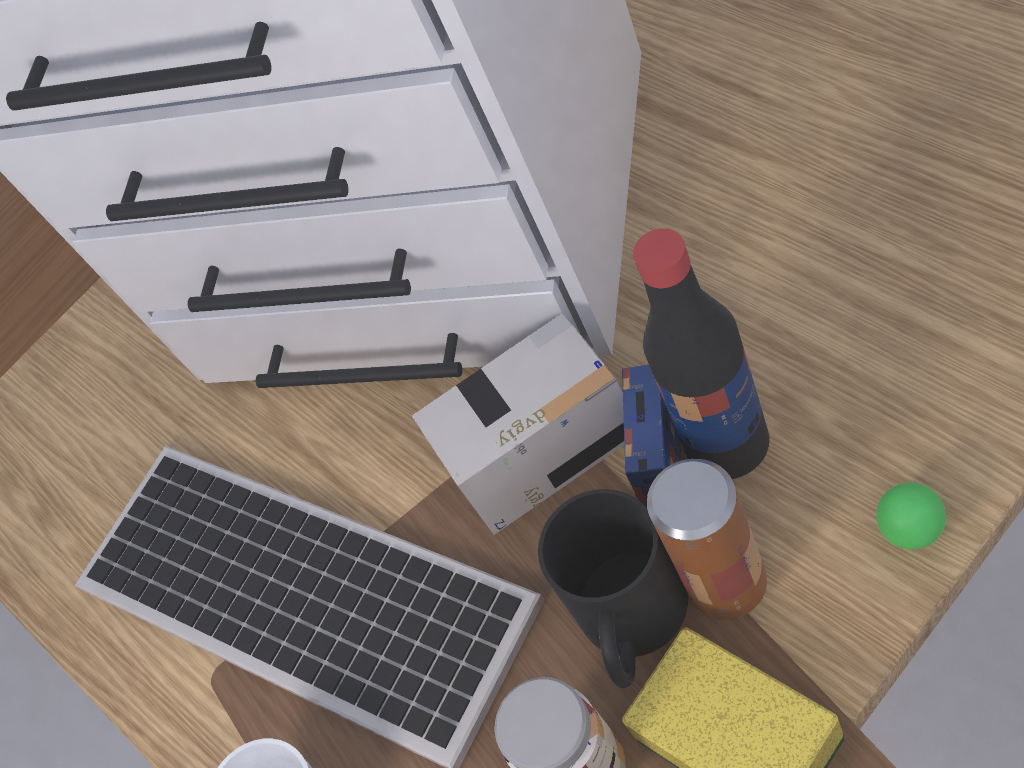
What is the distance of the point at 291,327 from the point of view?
39.95 inches

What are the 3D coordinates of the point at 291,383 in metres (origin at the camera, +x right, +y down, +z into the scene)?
(-0.168, 0.000, 1.018)

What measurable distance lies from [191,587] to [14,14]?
439 millimetres

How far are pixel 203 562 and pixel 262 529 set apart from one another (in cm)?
5.1

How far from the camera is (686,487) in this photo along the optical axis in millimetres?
787

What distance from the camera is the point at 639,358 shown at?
39.65 inches

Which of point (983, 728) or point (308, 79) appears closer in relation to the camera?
point (308, 79)

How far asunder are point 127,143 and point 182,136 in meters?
0.040

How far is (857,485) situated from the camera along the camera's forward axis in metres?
0.902

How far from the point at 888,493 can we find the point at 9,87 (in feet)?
1.970

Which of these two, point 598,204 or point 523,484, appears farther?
point 598,204

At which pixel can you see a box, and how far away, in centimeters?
(526,423), 90.9 centimeters

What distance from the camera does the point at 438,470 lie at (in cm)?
101.0

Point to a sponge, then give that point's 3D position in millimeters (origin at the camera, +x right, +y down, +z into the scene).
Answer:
[727, 713], at (130, 198, 805)

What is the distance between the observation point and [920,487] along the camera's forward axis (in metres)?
0.847

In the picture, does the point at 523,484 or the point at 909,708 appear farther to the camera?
the point at 909,708

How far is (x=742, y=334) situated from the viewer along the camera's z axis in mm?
991

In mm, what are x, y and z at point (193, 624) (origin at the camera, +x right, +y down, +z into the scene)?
(-234, 177, 985)

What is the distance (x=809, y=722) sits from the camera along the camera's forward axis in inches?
31.02
